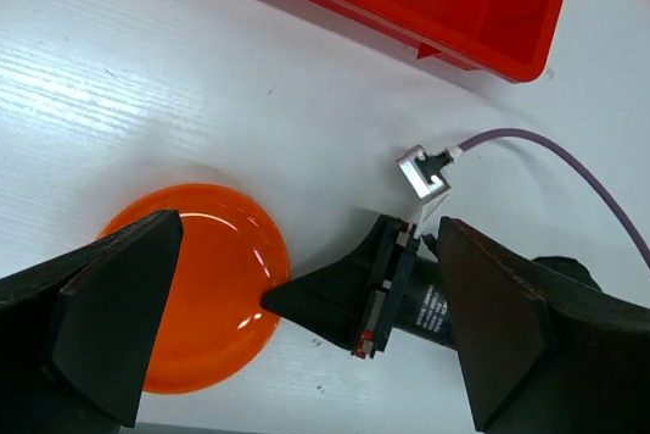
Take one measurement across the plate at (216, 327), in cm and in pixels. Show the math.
True size ≈ 15.1 cm
Edges: (178, 186), (230, 375)
Size in pixels = √((230 − 178)² + (375 − 186)²) = 196 px
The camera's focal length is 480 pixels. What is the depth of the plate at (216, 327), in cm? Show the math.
Depth = focal length × true size ÷ size in pixels = 480 × 15.1 ÷ 196 = 37.0 cm
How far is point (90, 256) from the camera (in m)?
0.103
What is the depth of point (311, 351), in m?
0.402
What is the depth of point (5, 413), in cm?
7.2
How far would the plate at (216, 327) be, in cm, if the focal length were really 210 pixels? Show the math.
Depth = focal length × true size ÷ size in pixels = 210 × 15.1 ÷ 196 = 16.2 cm
